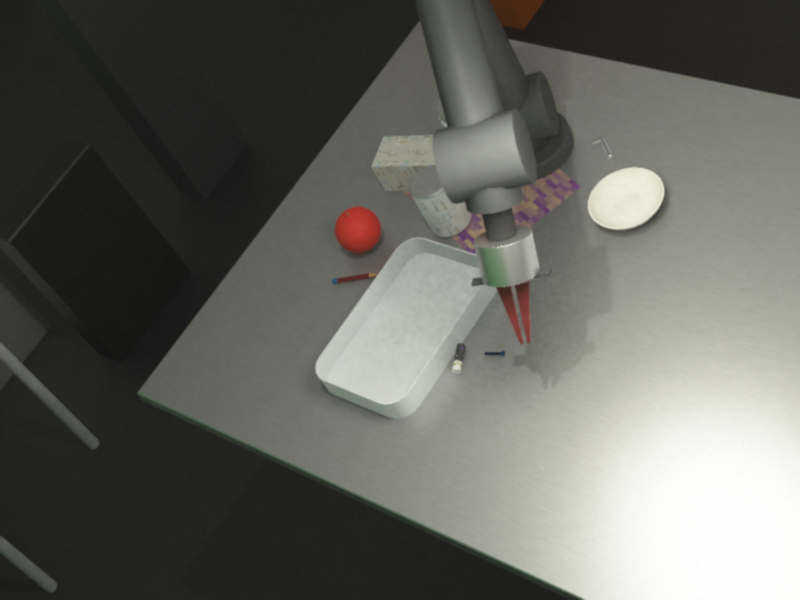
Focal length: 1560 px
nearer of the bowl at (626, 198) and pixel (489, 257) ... Pixel (489, 257).
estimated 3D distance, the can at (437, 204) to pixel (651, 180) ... 0.35m.
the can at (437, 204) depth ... 2.57m.
